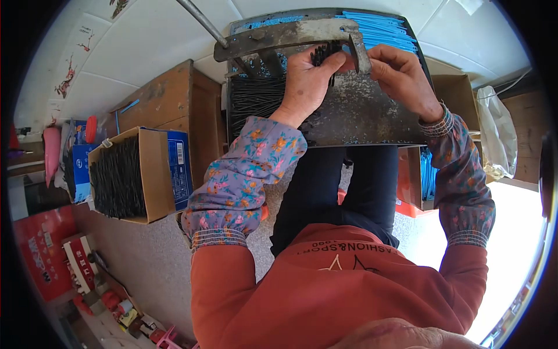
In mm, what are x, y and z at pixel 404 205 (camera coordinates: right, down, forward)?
(549, 131, 648)

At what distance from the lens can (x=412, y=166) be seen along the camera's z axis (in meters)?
0.435

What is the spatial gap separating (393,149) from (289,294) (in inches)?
15.62

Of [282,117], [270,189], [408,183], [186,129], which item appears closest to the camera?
[282,117]

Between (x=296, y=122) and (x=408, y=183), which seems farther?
(x=408, y=183)

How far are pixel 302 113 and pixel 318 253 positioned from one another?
0.640ft

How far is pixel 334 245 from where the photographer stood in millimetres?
245

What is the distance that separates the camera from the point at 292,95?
0.685 ft

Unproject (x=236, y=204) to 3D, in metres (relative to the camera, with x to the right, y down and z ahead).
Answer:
(-0.066, 0.043, 0.257)

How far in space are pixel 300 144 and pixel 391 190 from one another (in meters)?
0.311

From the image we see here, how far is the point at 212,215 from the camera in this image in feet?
0.736

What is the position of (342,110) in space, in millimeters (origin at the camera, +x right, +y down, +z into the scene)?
(106, -113, 285)

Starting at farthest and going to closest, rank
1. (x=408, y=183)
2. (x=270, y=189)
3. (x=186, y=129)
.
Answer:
(x=270, y=189), (x=408, y=183), (x=186, y=129)

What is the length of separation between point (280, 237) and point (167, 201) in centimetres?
29.4

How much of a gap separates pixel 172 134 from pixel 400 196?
28.99 inches

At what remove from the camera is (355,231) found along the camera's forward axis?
349 millimetres

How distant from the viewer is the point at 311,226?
40.0cm

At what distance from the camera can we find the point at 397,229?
0.897 m

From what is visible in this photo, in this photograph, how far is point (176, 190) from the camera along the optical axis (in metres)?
0.358

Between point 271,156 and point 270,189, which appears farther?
point 270,189

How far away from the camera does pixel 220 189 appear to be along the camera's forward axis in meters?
0.245

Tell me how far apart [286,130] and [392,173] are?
12.92 inches
